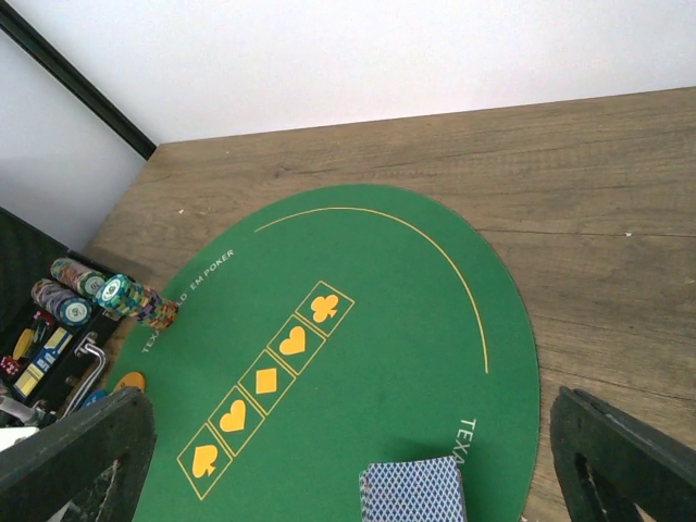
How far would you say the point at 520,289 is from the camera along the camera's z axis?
350 mm

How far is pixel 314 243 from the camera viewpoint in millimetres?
489

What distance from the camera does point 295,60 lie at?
1.749 feet

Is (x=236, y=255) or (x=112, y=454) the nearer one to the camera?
(x=112, y=454)

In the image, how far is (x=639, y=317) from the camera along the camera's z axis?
299 mm

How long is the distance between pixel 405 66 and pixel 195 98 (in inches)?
14.72

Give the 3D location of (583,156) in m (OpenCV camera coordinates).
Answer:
(0.221, -0.098, 0.392)

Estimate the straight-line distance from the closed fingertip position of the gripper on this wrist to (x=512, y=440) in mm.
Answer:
243

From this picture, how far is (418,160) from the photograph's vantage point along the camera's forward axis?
489mm

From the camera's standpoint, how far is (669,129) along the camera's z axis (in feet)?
1.205

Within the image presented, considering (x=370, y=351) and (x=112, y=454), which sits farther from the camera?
(x=370, y=351)

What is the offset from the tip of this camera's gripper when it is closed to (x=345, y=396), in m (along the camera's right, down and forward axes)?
(-0.002, 0.082, 0.270)

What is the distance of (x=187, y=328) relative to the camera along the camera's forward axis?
504 mm

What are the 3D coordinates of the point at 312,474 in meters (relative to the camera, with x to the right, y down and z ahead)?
(-0.027, 0.172, 0.340)

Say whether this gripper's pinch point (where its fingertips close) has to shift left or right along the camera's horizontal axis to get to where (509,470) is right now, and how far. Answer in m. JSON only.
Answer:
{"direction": "right", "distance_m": 0.108}

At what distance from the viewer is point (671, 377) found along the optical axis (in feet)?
0.890

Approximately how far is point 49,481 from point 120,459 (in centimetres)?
1.9

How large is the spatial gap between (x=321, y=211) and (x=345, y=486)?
301 mm

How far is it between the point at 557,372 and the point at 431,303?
0.376 feet

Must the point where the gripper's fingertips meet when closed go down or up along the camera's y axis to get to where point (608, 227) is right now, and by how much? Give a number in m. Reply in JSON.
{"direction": "up", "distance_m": 0.061}

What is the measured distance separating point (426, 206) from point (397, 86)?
0.168 meters

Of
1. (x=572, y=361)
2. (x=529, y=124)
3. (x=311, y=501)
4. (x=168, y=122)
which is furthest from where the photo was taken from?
(x=168, y=122)

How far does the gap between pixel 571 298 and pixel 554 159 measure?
0.151 metres

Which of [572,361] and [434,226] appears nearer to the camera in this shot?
[572,361]

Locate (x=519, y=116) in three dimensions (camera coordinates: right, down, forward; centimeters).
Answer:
(18.7, -15.6, 45.5)

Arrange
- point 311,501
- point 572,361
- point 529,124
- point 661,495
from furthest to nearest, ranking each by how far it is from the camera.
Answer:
point 529,124 → point 311,501 → point 572,361 → point 661,495

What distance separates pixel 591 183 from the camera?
374 millimetres
